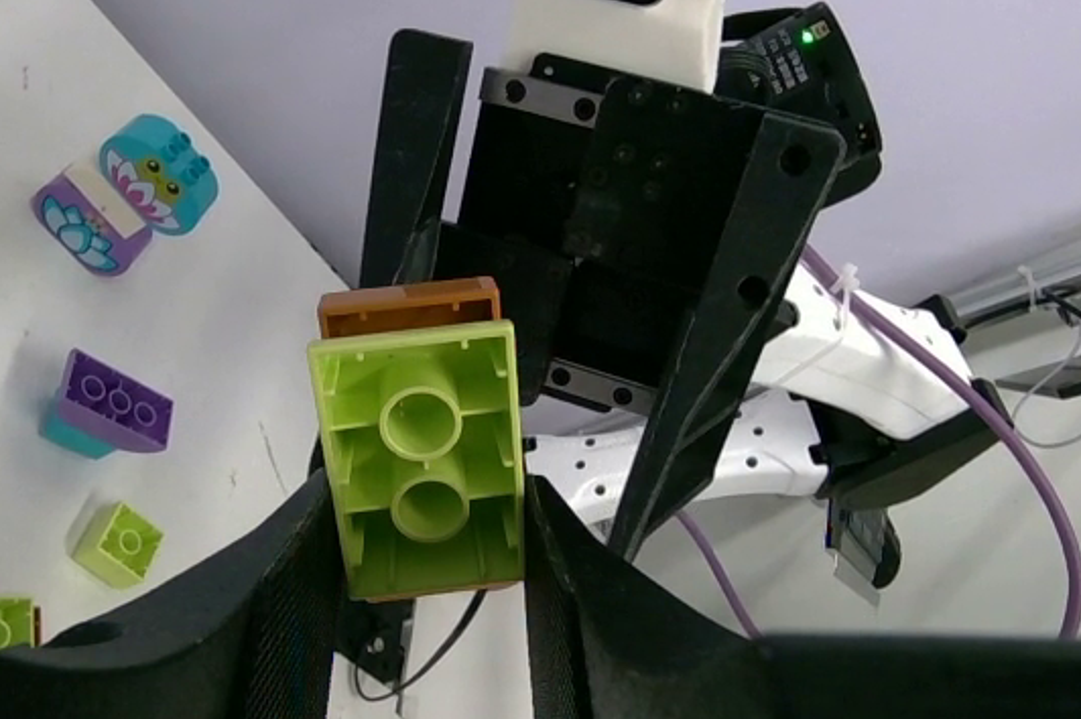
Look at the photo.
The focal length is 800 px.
Q1. Coming at the lime green brick near (417, 407) from the same side as the purple lego near (100, 401): is that the left or right in the camera image?
A1. left

Q2. From which side of the photo should a sideways-moving cover start so that the purple lego near (100, 401) stays visible longer than the lime green brick near (417, 407), right or left?
A2. right

Q3. Is it correct to say that the purple lego near (100, 401) sits nearer to the camera than the lime green brick near (417, 407)?
A3. no

